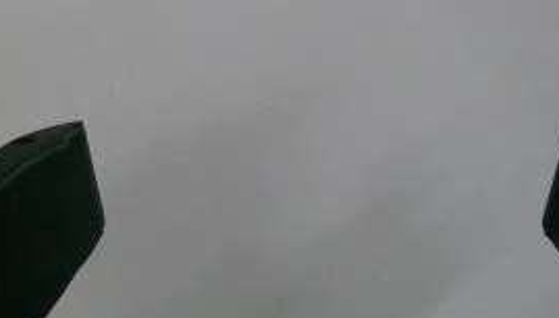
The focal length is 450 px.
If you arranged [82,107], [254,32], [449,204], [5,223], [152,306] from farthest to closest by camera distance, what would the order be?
1. [254,32]
2. [82,107]
3. [449,204]
4. [152,306]
5. [5,223]

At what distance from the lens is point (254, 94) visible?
20.4 cm

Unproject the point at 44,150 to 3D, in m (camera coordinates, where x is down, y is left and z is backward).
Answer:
(-0.001, 0.039, -0.076)

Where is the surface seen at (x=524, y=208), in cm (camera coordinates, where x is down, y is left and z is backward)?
(2.0, -9.7, -17.3)

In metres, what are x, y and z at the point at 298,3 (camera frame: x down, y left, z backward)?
(-0.080, -0.010, -0.237)

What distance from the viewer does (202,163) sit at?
18.5 cm

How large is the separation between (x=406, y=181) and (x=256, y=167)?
61mm

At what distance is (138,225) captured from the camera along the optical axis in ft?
0.56

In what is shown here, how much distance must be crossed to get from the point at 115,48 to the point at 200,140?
6.9 centimetres

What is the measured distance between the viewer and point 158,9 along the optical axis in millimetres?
234

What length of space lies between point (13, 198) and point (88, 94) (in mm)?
148

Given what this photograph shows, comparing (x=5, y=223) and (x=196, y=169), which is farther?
(x=196, y=169)

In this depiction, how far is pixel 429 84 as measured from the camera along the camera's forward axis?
207mm

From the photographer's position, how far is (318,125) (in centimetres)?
19.4

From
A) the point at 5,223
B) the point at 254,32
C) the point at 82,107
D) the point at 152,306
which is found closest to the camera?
the point at 5,223

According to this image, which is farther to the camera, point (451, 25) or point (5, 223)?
point (451, 25)

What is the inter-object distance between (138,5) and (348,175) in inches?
5.56

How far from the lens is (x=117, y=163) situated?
0.18 m

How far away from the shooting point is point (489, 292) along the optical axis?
0.15m

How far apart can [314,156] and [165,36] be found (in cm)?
9.8

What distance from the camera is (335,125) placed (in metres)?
0.19

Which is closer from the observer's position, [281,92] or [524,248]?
[524,248]
